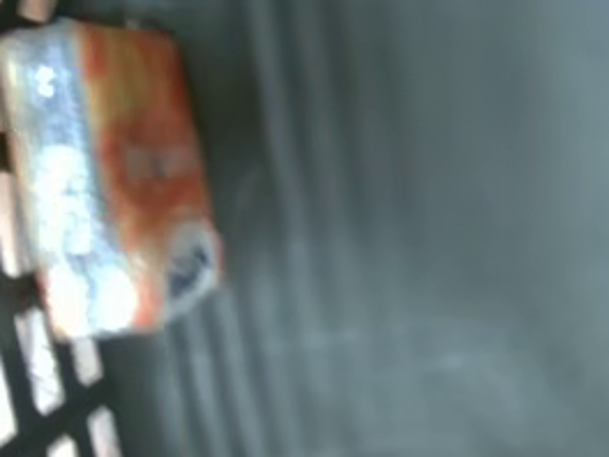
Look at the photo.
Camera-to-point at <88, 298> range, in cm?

19 centimeters.

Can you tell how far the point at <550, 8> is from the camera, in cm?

22 centimeters.

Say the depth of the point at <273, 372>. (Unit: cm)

24 centimeters.

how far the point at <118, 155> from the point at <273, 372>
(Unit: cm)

9 centimeters.

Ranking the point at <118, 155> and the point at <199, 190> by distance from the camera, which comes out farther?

The point at <199, 190>.

